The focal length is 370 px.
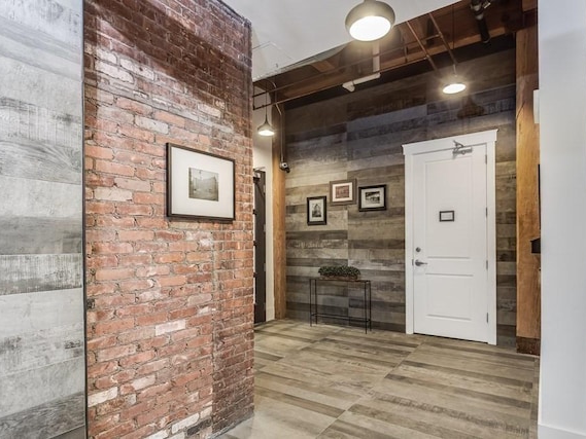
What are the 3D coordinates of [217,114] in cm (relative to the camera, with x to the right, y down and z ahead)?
(-51, -72, 253)

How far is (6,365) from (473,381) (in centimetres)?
331

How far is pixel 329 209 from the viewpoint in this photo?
5438 millimetres

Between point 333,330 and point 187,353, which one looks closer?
point 187,353

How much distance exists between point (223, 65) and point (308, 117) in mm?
3238

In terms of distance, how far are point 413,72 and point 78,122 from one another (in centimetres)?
422

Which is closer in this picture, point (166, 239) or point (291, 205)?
point (166, 239)

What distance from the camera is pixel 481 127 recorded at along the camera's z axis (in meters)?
4.24

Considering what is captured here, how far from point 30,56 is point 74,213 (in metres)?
0.64

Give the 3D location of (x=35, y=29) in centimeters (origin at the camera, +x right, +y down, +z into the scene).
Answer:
(-103, -76, 149)

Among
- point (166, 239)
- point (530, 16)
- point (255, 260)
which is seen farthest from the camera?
point (255, 260)

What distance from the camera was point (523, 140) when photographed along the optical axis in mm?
3772

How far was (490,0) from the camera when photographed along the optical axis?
3023 millimetres

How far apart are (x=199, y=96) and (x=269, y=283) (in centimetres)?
375

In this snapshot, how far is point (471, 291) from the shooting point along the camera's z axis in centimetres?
429

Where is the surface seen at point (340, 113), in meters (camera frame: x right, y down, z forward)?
(0.70, -1.56, 5.37)

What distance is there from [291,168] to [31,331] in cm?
465

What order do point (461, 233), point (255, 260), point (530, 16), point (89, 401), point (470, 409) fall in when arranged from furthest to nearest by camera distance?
point (255, 260), point (461, 233), point (530, 16), point (470, 409), point (89, 401)

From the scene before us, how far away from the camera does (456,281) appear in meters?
4.39

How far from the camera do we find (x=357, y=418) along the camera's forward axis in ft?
8.60

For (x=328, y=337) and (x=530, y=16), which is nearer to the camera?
(x=530, y=16)

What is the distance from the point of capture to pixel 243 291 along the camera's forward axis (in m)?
2.69

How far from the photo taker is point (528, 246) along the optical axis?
3656mm
